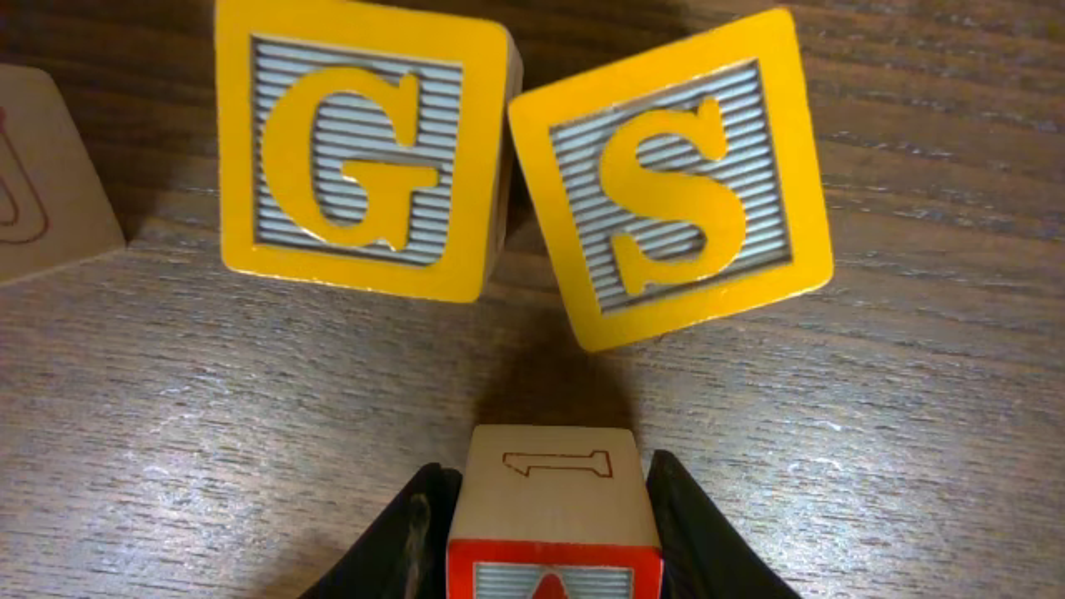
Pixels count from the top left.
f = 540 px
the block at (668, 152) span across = 30 millimetres
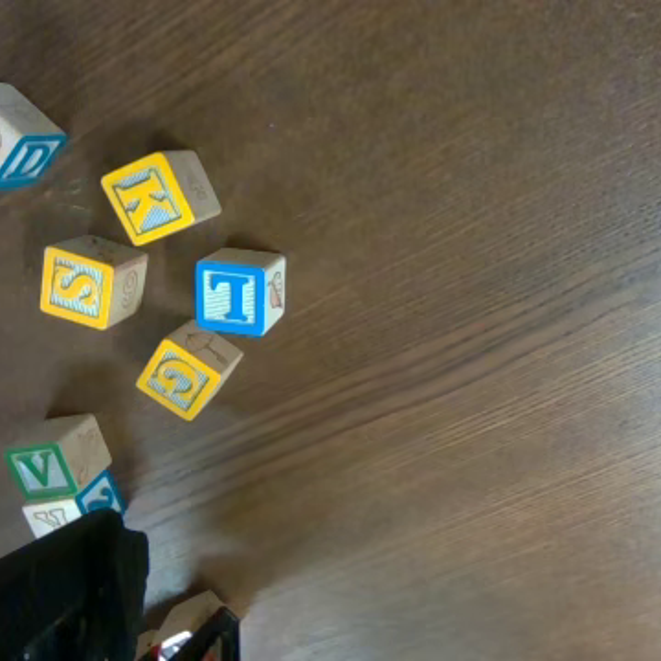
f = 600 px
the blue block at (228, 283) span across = 31 millimetres
